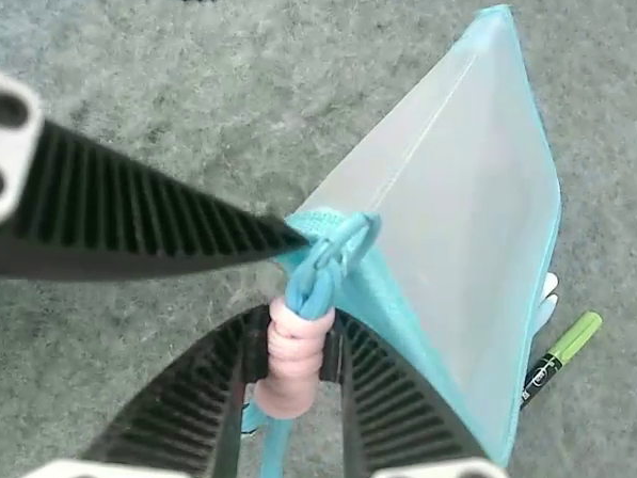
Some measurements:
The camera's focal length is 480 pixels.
From the viewpoint of this photo, the spot at pixel (211,345) is 0.11 meters away.
Measured in 3D, the distance from the spot at pixel (455,475) to the spot at pixel (64,54) is 0.29 meters.
Seen from the camera, the spot at pixel (138,284) lies further off than the spot at pixel (455,475) by about 0.18 meters.
The distance of the spot at pixel (584,5) from the spot at pixel (211,345) is about 0.37 meters.
